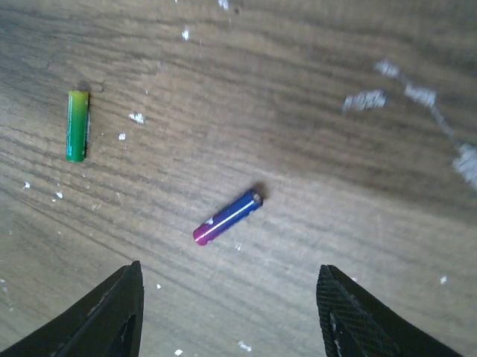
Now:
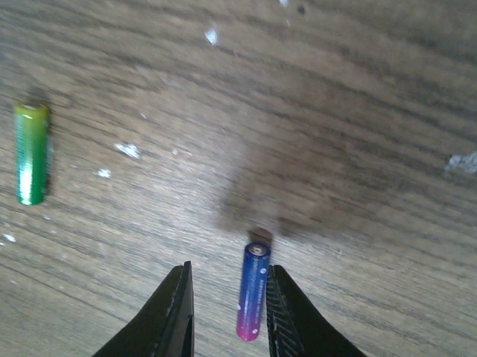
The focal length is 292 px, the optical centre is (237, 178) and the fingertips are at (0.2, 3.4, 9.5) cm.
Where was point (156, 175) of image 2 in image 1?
[154, 134]
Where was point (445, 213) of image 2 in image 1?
[350, 142]
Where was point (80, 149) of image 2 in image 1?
[107, 120]
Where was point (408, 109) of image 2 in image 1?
[311, 67]
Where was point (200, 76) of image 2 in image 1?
[180, 61]
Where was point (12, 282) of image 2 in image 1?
[58, 233]
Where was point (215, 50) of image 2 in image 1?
[188, 43]
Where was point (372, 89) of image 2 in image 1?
[285, 56]
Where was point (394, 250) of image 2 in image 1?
[320, 177]
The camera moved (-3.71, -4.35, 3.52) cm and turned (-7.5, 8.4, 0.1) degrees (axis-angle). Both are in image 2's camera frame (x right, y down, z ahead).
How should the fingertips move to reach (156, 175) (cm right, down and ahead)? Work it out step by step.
Same point in image 1: (154, 134)
Lens distortion: small
Corrected for the turn = (154, 134) rotated by (7.5, -8.4, -0.1) degrees = (102, 90)
Shift in y = 90 - 175 = -85 px
Pixels from centre = 90 - 178 = -88 px
Depth = (focal length * move down - pixels from centre * move ahead) / shift = (292 * (-4.35) - (-88) * 3.52) / (-85) = (-1270.2 - (-309.76)) / (-85) = -960.44 / (-85) = 11.3 cm
Right of the camera = (x - centre x) * depth / focal length = (156 - 237) * 11.3 / 292 = -3.1 cm
Down from the camera = (y - centre y) * depth / focal length = (175 - 178) * 11.3 / 292 = -0.1 cm
From the fingertips = (right, down, depth) - fingertips = (-3.1, -0.1, 11.3) - (0.2, 3.4, 9.5) = (-3.3, -3.5, 1.8) cm
Between the fingers? no
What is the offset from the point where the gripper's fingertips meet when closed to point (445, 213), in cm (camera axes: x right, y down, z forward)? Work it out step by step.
Same point in image 1: (350, 142)
Lens distortion: small
Corrected for the turn = (350, 142) rotated by (7.5, -8.4, -0.1) degrees = (305, 105)
Shift in x = 305 - 445 = -140 px
Pixels from centre = 305 - 237 = 68 px
Depth = (focal length * move right - pixels from centre * move ahead) / shift = (292 * (-3.71) - 68 * 3.52) / (-140) = (-1083.32 - 239.36) / (-140) = -1322.68 / (-140) = 9.4 cm
Right of the camera = (x - centre x) * depth / focal length = (445 - 237) * 9.4 / 292 = 6.7 cm
Down from the camera = (y - centre y) * depth / focal length = (213 - 178) * 9.4 / 292 = 1.1 cm
From the fingertips = (right, down, depth) - fingertips = (6.7, 1.1, 9.4) - (0.2, 3.4, 9.5) = (6.5, -2.3, -0.1) cm
Between the fingers? no
